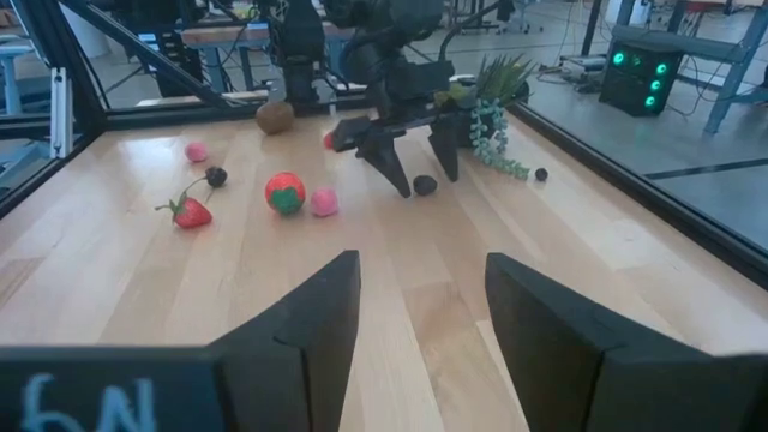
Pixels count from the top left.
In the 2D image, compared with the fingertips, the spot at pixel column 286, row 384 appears lower.
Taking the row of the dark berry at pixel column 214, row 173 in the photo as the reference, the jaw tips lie below it.
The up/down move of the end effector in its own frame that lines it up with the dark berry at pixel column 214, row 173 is 6.3 centimetres down.
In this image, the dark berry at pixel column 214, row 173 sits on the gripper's left.
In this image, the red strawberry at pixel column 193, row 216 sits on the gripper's left.
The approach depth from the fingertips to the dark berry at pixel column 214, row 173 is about 36.1 centimetres.
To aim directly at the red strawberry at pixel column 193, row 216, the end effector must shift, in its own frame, down.
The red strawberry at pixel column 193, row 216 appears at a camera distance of 39.8 centimetres.
